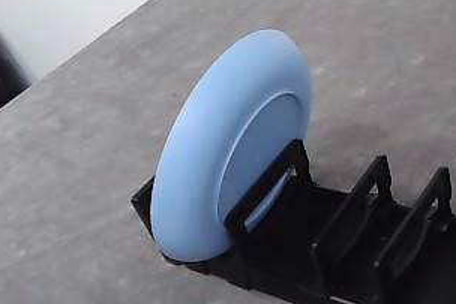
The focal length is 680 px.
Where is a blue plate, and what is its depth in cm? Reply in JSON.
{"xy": [248, 107], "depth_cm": 47.9}
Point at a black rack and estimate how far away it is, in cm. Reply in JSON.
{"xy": [428, 279], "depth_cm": 51.4}
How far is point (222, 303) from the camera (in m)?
0.562
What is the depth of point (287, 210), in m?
0.602
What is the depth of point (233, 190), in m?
0.516
